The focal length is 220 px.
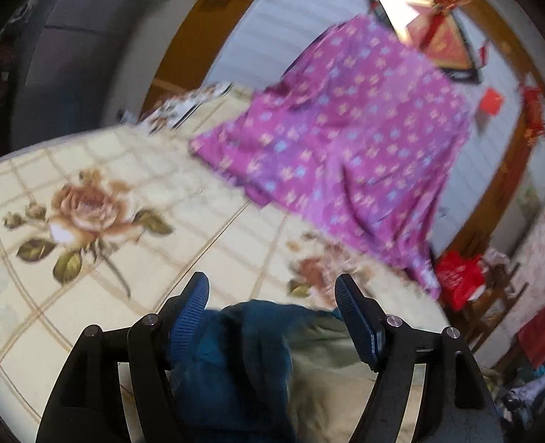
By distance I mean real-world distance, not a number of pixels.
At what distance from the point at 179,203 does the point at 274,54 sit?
93.2cm

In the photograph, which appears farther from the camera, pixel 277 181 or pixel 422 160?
pixel 422 160

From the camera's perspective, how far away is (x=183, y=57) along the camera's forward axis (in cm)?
88.4

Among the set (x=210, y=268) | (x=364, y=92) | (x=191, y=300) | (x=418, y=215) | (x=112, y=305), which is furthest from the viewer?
(x=418, y=215)

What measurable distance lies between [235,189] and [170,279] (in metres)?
0.37

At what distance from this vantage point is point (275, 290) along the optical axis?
1.186ft

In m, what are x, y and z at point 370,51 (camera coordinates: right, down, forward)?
(0.434, -0.755, 0.689)

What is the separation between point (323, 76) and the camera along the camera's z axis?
0.76 m

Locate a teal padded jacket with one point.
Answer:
(238, 355)

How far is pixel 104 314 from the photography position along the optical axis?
0.17 metres

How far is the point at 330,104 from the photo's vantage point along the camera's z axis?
838 mm

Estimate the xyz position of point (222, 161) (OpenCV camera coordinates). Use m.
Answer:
(-0.149, -0.178, 0.633)

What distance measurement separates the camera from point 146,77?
94.8 centimetres

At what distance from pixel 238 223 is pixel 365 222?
668 mm

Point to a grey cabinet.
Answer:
[70,61]

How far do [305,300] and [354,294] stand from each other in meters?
0.31

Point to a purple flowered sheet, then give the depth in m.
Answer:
(345,140), 0.889 m

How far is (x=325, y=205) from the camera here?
836 mm

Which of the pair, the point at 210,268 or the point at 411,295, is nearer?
the point at 210,268

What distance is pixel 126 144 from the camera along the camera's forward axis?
17.27 inches

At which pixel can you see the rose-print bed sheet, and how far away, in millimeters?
(95,247), 229 millimeters
